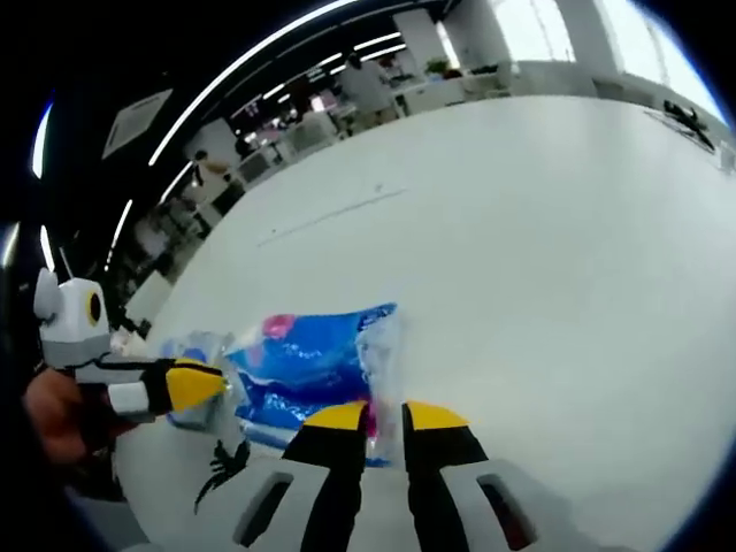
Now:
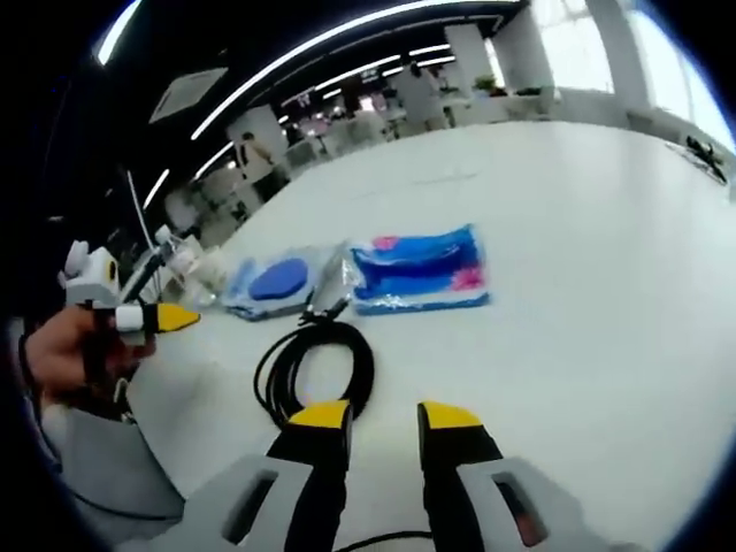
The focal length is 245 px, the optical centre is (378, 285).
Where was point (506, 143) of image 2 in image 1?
[456, 132]
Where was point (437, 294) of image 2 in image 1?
hidden
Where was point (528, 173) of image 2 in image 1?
[482, 176]
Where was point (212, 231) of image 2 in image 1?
[182, 255]
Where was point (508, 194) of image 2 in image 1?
[450, 222]
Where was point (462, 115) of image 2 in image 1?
[416, 102]
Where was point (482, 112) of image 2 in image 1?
[437, 95]
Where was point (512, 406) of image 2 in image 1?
out of view
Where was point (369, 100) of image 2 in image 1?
[319, 99]
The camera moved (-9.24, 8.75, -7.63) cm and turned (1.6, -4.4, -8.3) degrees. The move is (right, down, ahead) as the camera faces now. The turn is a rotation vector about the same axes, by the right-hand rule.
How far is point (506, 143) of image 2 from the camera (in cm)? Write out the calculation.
Match in image 1: (456, 132)
Lens distortion: too large to triangulate
Estimated depth ≈ 48.2 cm
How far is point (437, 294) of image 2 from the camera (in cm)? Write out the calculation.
Match in image 1: hidden, so can't triangulate
Estimated depth ≈ 21.3 cm
